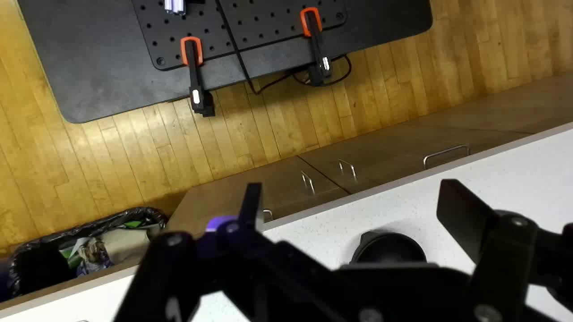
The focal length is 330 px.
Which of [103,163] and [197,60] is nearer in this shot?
[197,60]

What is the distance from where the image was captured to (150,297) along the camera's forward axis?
3.35 inches

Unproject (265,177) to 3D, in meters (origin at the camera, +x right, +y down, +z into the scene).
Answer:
(-0.076, 0.053, 1.070)

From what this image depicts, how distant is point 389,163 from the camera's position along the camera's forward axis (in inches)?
30.85

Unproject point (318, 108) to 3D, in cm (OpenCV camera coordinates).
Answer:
(12.1, -21.9, 136.8)

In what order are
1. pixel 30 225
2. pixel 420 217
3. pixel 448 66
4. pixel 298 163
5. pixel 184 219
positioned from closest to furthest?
pixel 420 217, pixel 184 219, pixel 298 163, pixel 30 225, pixel 448 66

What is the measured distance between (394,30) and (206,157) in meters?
0.953

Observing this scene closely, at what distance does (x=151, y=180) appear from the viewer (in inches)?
50.93

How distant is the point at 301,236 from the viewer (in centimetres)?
53.2

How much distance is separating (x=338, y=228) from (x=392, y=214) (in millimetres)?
97

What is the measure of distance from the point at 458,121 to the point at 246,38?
0.793 metres

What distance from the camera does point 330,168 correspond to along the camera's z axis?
0.919m

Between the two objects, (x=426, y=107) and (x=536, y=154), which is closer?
(x=536, y=154)

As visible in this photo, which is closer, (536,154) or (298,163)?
(536,154)

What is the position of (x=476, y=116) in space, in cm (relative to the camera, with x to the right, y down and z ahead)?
(58.6, -14.2, 102.4)

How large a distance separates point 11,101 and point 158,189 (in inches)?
23.22

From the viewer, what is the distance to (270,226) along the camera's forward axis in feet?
1.719

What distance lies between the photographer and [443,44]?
4.709 feet

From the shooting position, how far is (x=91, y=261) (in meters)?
0.862

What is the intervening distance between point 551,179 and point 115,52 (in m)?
0.755

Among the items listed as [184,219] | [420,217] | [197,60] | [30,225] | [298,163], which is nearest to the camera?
[197,60]

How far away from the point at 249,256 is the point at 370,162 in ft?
2.576

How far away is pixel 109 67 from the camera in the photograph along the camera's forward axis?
0.464 metres
